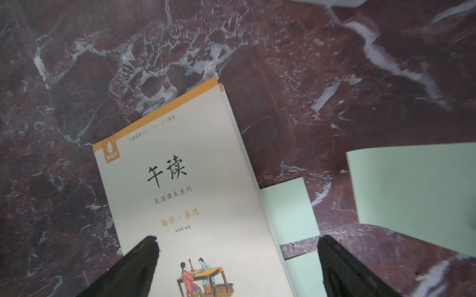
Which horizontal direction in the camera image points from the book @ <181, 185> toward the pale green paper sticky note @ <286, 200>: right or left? Right
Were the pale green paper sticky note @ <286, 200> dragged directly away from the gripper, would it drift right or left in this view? Right
